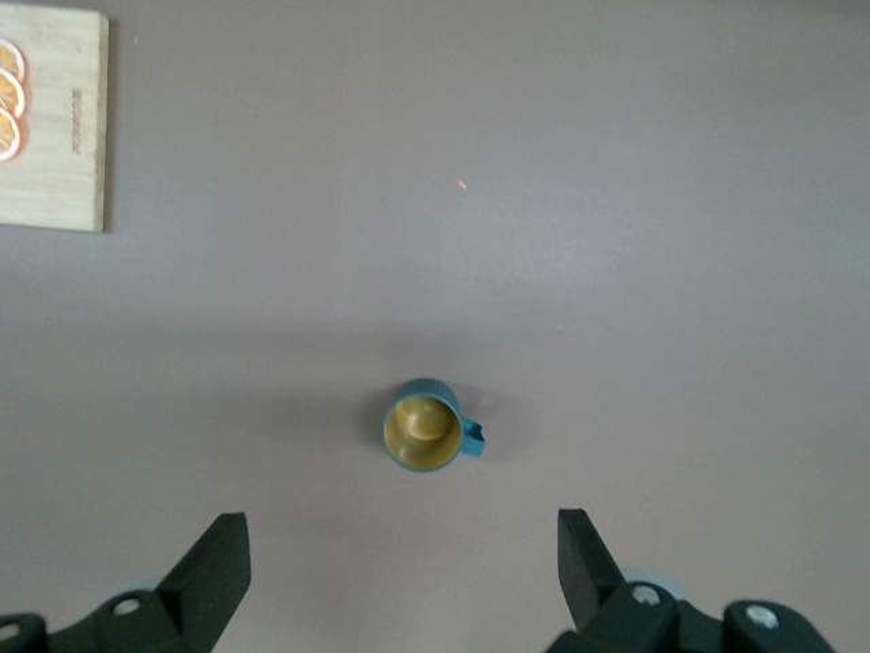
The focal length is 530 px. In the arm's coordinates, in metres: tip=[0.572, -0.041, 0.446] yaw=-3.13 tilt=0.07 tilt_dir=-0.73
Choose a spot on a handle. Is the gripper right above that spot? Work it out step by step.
Handle: at (472, 431)
Going straight down, the gripper lands at: (445, 353)
Offset right in the picture ≈ 0.029 m
Offset up in the picture ≈ -0.077 m
Picture right, in the arm's axes = (cos(yaw), sin(yaw)) = (cos(-3.13), sin(-3.13)) = (-1.000, -0.012)
Picture up, in the arm's axes = (-sin(yaw), cos(yaw)) = (0.012, -1.000)
Move = offset right × picture right + offset up × picture up = 0.029 × (-1.000, -0.012) + (-0.077) × (0.012, -1.000) = (-0.030, 0.077) m
New position = tip + move = (0.572, -0.041) + (-0.030, 0.077) = (0.542, 0.036) m
Distance to move = √((-0.030)² + 0.077²) = 0.083 m
Lined up (within 0.02 m)? 0.083 ≥ 0.02, so no
